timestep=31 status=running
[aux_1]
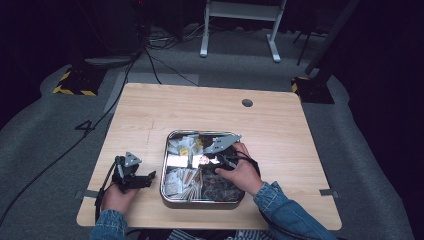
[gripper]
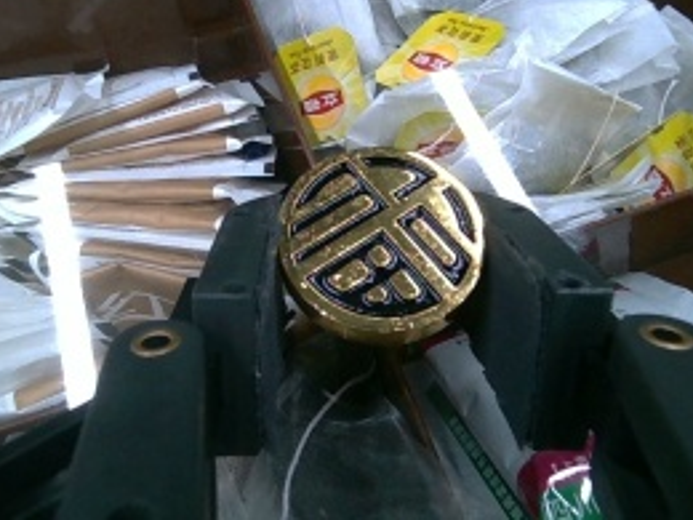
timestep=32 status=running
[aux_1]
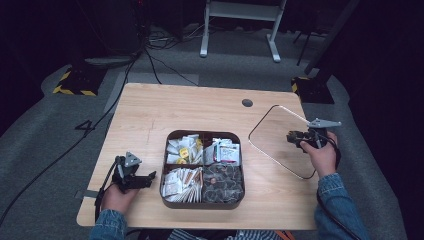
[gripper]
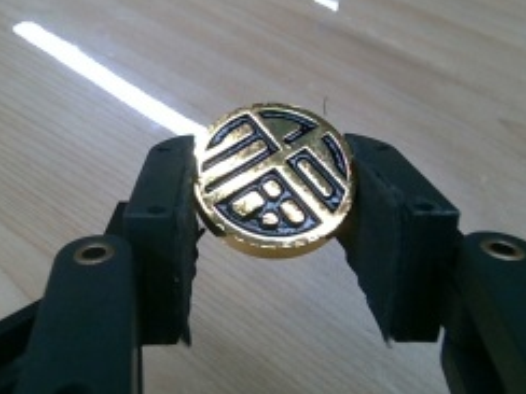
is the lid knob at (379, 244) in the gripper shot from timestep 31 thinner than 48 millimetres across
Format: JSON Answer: {"value": true}
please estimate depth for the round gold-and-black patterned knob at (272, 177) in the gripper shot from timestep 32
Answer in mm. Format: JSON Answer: {"value_mm": 92}
